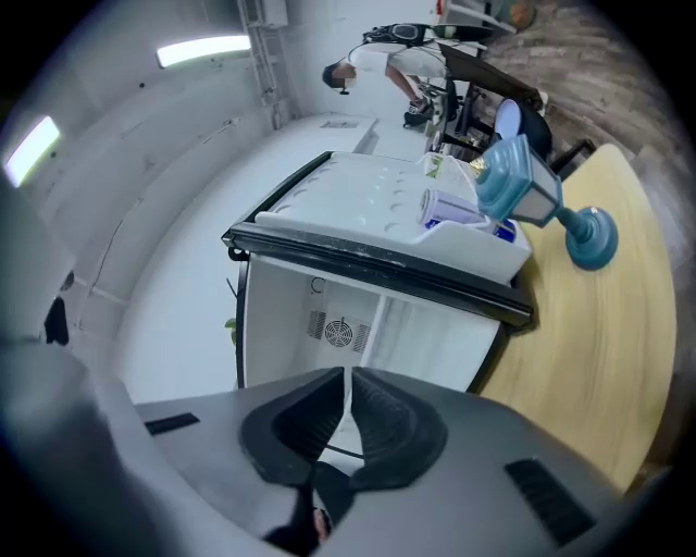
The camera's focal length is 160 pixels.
From this vantage point, how far off is the spot at pixel (x=256, y=263) in mm? No need to be exact. Answer in JSON.
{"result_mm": 264}

Could you estimate how far the spot at pixel (x=294, y=357) is from the camera in mm? No need to be exact. Answer in JSON.
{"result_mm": 499}

Please compare the spot at pixel (x=214, y=156) and the spot at pixel (x=377, y=172) and say which is nearer to the camera. Answer in JSON.
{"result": "spot at pixel (x=377, y=172)"}

What distance separates the spot at pixel (x=294, y=306) from the camera in mm? No need to be exact. Answer in JSON.
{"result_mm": 423}

Along the viewing direction, how far away is the spot at pixel (x=361, y=335) in mm? No need to be exact. Answer in JSON.
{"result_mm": 443}

